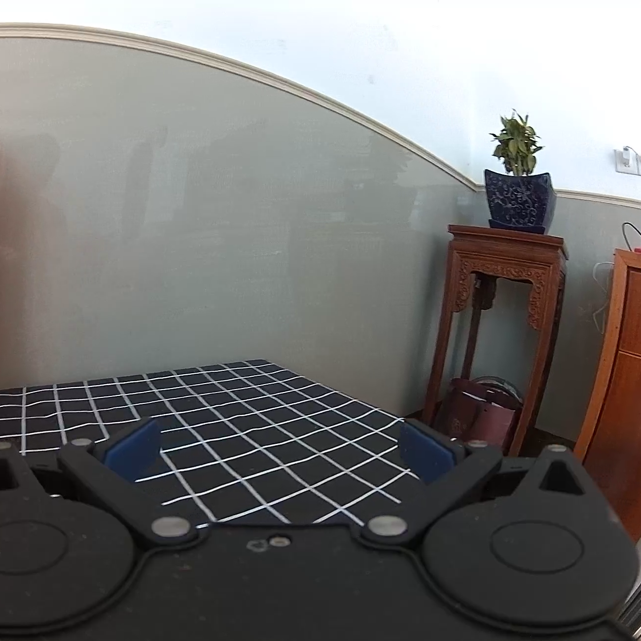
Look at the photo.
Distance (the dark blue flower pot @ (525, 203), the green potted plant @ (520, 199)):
16 mm
